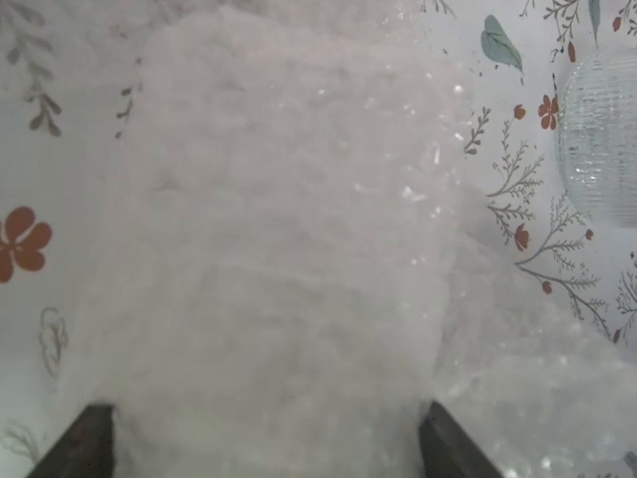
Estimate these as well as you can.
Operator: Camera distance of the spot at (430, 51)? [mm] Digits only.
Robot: 171
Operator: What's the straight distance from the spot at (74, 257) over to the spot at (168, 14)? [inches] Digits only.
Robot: 2.6
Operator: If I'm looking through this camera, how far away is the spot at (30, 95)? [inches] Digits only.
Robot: 4.1
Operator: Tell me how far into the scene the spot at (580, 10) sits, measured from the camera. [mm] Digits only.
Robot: 224
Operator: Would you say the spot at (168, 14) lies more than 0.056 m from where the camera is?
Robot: yep
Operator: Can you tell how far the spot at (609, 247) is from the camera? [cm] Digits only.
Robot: 25.4
